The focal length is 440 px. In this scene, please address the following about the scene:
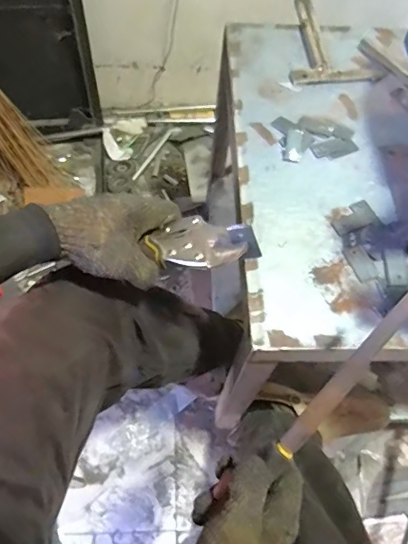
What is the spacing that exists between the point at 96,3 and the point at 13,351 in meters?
1.053

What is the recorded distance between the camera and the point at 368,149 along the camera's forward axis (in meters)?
0.646

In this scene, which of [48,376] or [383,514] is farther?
[383,514]

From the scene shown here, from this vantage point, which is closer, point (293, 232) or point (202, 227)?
point (202, 227)

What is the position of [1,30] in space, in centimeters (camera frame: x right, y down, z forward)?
(-47.3, -56.1, 102.0)

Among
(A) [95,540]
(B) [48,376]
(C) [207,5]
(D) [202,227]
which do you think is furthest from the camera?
(C) [207,5]

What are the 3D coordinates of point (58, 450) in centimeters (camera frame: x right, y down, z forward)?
(-13.8, 16.9, 41.2)

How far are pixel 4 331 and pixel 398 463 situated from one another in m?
0.870

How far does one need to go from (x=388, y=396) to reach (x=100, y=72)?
1.121 m

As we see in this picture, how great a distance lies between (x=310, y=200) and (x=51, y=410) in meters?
0.411

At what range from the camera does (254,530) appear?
34.7 cm

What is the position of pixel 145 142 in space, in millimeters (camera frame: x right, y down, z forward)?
(-173, -380, 1293)

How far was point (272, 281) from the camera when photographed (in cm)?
53.3

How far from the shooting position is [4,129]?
42.30 inches

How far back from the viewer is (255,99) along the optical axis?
0.688 metres

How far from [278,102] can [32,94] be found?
823 millimetres

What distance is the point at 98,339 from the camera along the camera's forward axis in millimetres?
432

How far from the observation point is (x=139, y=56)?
48.14 inches

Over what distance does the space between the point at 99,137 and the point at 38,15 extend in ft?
1.095

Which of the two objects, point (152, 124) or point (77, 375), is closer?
point (77, 375)

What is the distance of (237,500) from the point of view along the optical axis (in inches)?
14.03

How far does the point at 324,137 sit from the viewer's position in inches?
25.40

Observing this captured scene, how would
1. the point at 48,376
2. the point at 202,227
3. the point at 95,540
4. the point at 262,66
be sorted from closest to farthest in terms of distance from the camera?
1. the point at 48,376
2. the point at 202,227
3. the point at 262,66
4. the point at 95,540
